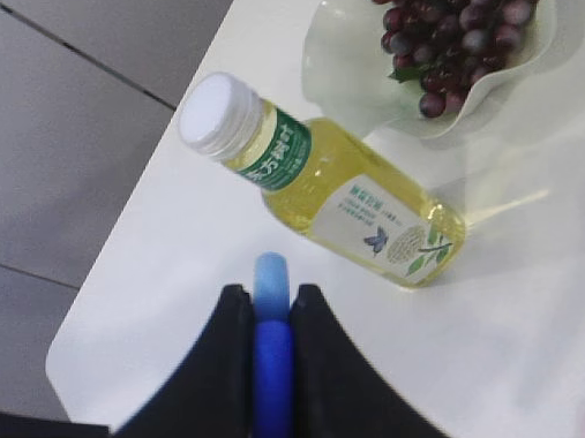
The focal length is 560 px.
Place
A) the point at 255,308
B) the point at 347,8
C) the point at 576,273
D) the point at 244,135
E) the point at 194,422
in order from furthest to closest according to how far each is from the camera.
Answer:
the point at 347,8 → the point at 576,273 → the point at 244,135 → the point at 255,308 → the point at 194,422

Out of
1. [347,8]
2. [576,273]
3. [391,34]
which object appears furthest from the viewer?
[347,8]

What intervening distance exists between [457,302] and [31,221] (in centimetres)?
94.4

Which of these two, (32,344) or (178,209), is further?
(32,344)

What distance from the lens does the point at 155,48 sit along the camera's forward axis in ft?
3.501

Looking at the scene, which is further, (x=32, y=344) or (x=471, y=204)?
(x=32, y=344)

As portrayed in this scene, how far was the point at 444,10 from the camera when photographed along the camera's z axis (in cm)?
40.8

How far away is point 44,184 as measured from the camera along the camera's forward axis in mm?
1071

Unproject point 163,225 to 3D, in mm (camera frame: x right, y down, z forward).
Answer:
(-150, 7, 653)

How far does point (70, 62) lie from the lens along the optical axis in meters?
0.993

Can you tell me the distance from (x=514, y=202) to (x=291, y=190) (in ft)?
0.519

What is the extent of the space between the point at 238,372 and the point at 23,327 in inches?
48.69

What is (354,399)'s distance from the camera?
0.078m

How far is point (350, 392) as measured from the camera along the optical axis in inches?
3.15

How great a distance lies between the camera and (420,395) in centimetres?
37.0

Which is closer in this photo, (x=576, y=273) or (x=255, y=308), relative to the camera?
(x=255, y=308)

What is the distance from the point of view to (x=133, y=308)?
2.077 ft

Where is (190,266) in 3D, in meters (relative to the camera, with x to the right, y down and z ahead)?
(-0.105, 0.049, 0.588)

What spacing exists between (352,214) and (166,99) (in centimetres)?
89.1

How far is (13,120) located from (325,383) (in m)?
1.050

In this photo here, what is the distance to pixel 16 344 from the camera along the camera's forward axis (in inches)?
46.44

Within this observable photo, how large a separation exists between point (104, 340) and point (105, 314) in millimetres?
33

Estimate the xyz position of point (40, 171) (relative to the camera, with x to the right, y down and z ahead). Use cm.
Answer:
(-47.3, -9.0, 105.3)
